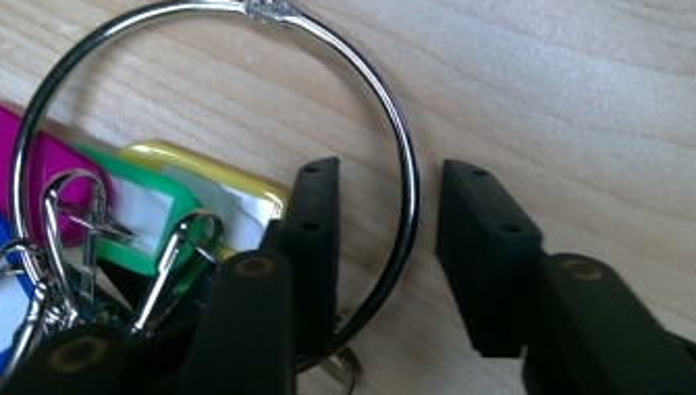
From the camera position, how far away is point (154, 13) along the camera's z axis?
3.98 inches

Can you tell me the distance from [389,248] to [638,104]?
68 millimetres

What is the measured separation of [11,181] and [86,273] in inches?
1.01

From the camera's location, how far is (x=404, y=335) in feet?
0.377

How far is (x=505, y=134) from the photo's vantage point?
0.349 feet

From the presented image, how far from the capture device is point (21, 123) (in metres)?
0.098

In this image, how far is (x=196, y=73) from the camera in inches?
4.16

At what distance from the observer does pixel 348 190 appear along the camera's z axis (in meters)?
0.109

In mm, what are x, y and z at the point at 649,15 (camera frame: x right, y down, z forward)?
(70, -42, 101)

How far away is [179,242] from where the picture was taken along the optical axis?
0.095 metres

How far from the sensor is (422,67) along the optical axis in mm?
104

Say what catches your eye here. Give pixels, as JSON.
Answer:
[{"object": "key ring", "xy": [225, 140]}]

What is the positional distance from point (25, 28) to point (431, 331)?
122mm

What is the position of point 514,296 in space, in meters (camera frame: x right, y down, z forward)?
(0.027, 0.016, 0.073)

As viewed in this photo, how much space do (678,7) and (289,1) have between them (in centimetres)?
9.0
